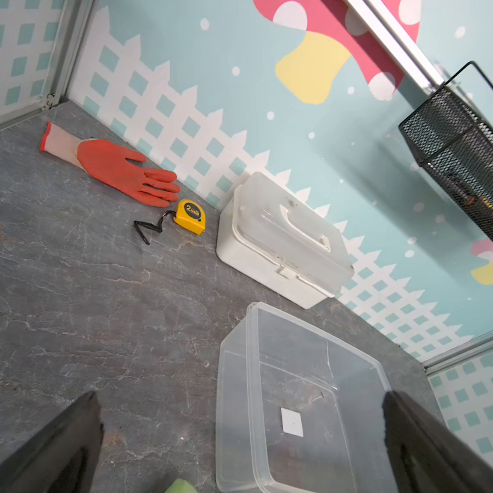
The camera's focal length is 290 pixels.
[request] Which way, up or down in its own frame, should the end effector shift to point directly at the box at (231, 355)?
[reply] down
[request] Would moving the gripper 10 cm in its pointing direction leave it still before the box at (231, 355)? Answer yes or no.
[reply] yes
